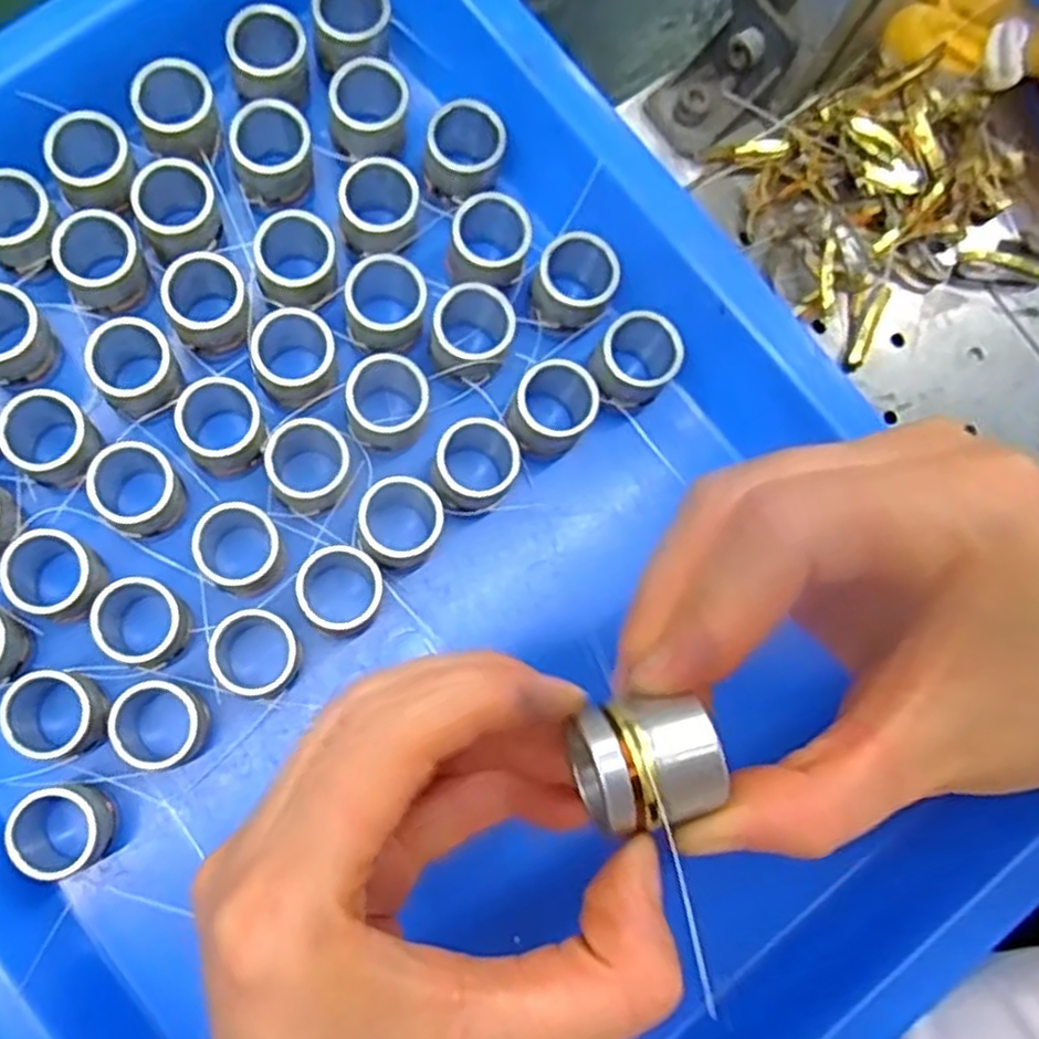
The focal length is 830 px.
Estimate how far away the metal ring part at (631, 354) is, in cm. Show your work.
Edges: (603, 396), (674, 325)
Physical size ≈ 3.2 cm
Size in the image = √((674 - 603)² + (396 - 325)²) = 100 px
Distance from the camera = focal length × physical size / size in the image = 830 × 3.2 / 100 = 26.6 cm
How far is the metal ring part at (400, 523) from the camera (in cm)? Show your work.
Edges: (400, 475), (400, 571)
Physical size ≈ 2.9 cm
Size in the image = 571 - 475 = 96 px
Distance from the camera = focal length × physical size / size in the image = 830 × 2.9 / 96 = 25.1 cm
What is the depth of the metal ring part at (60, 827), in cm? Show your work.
Edges: (3, 830), (117, 830)
Physical size ≈ 3.3 cm
Size in the image = 117 - 3 = 114 px
Distance from the camera = focal length × physical size / size in the image = 830 × 3.3 / 114 = 24.0 cm
